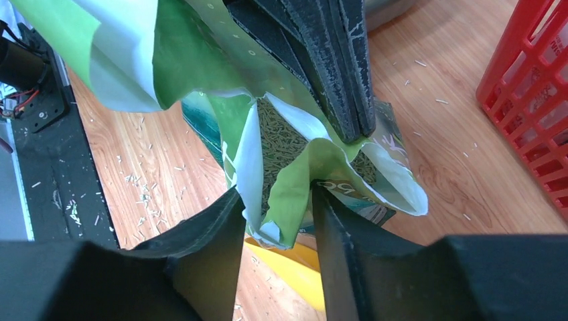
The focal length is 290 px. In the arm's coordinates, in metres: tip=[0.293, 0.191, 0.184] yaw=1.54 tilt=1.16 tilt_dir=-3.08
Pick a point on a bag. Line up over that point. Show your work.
Bag: pixel (143, 67)
Going straight down, the gripper lands at: (269, 193)
Error right in the image ≈ -0.007 m
Error up in the image ≈ 0.018 m
Image right, in the arm's axes = (cos(yaw), sin(yaw)) = (cos(1.54), sin(1.54)) = (0.031, 1.000)
Image up, in the arm's axes = (-sin(yaw), cos(yaw)) = (-1.000, 0.031)
Move = error right × image right + error up × image up = -0.007 × (0.031, 1.000) + 0.018 × (-1.000, 0.031) = (-0.018, -0.006) m
Target = tip + move = (0.293, 0.191) + (-0.018, -0.006) = (0.275, 0.185) m
Length of the move = √((-0.018)² + (-0.006)²) = 0.019 m
Lined up before the move (within 0.02 m)? 0.019 < 0.02, so yes
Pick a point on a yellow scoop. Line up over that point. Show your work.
Yellow scoop: pixel (295, 263)
Going straight down, the gripper lands at: (269, 193)
Error right in the image ≈ -0.009 m (measured in the arm's xy plane; from this camera angle, the point appears right of the landing spot)
Error up in the image ≈ -0.043 m
Image right, in the arm's axes = (cos(yaw), sin(yaw)) = (cos(1.54), sin(1.54)) = (0.031, 1.000)
Image up, in the arm's axes = (-sin(yaw), cos(yaw)) = (-1.000, 0.031)
Move = error right × image right + error up × image up = -0.009 × (0.031, 1.000) + (-0.043) × (-1.000, 0.031) = (0.043, -0.010) m
Target = tip + move = (0.293, 0.191) + (0.043, -0.010) = (0.336, 0.181) m
Length of the move = √(0.043² + (-0.010)²) = 0.044 m
Lined up before the move (within 0.02 m)? 0.044 ≥ 0.02, so no
